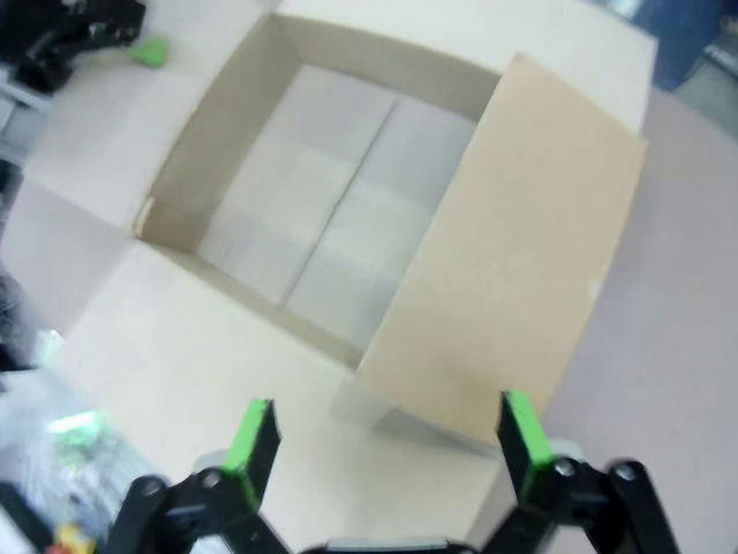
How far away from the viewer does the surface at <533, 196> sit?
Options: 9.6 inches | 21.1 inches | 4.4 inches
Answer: 9.6 inches
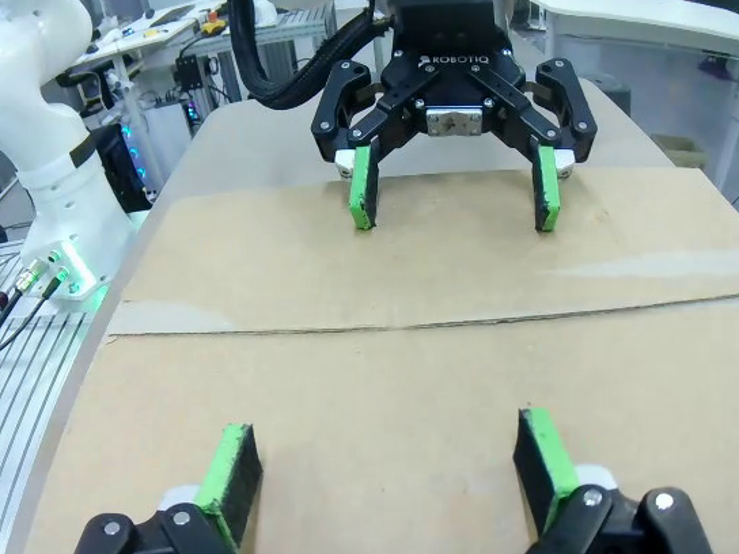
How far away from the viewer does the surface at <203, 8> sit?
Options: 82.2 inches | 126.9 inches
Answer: 82.2 inches
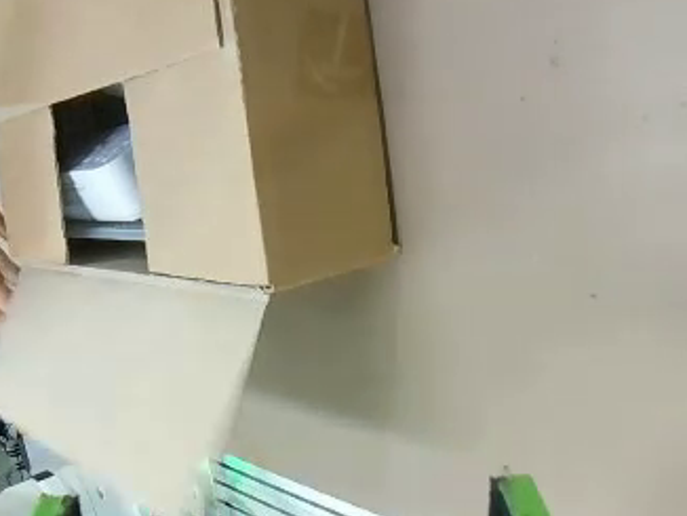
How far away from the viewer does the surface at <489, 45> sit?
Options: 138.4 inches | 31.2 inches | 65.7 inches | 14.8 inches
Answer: 14.8 inches
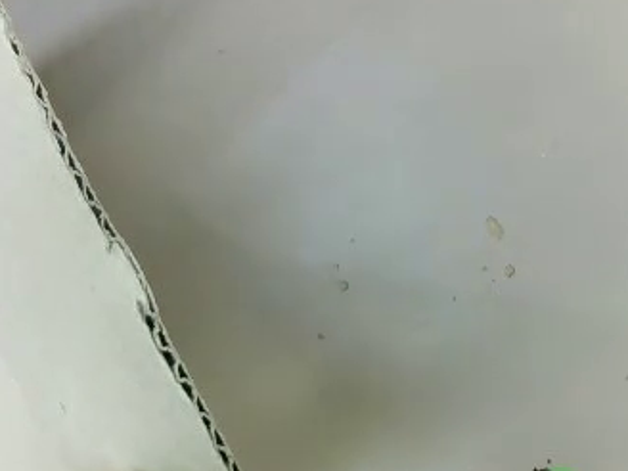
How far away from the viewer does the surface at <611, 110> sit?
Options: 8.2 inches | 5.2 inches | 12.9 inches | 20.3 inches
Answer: 12.9 inches
